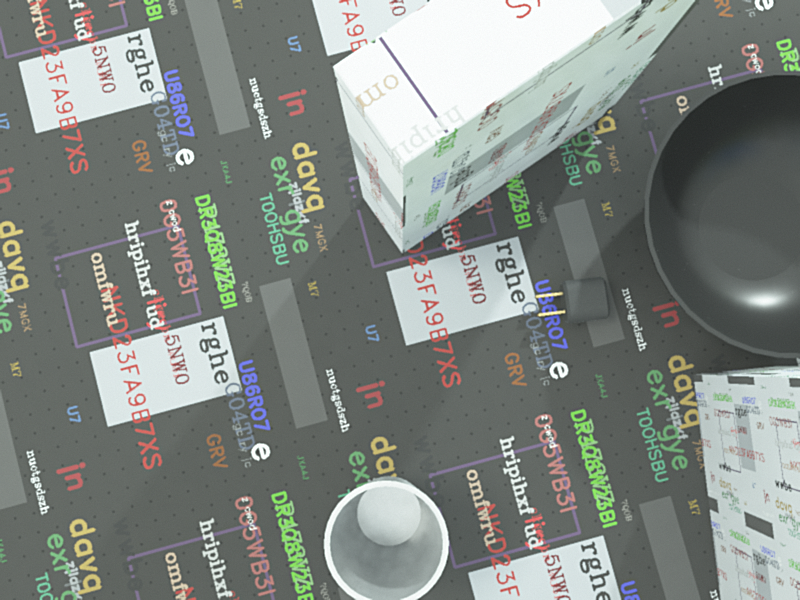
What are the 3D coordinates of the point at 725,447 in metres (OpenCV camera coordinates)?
(0.209, 0.095, 0.568)

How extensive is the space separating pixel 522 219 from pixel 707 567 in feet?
0.893

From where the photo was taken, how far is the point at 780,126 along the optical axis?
1.995 feet

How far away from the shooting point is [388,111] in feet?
1.150

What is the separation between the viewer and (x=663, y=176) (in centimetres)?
59.6

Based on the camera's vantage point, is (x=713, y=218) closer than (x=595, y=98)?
No

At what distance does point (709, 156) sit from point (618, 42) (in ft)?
0.801

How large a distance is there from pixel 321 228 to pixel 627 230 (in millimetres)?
217

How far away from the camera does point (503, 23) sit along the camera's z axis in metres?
0.353

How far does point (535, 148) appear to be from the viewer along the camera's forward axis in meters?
0.560

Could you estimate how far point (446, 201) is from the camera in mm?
523

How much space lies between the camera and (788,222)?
2.039 feet

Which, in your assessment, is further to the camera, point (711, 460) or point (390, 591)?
point (711, 460)

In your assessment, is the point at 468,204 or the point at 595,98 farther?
the point at 468,204

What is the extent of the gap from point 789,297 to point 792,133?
0.371 ft

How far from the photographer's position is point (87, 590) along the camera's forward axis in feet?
1.994

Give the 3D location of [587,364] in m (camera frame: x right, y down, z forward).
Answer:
(0.131, 0.045, 0.618)

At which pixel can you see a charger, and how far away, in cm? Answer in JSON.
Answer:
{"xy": [582, 300], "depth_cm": 60.1}
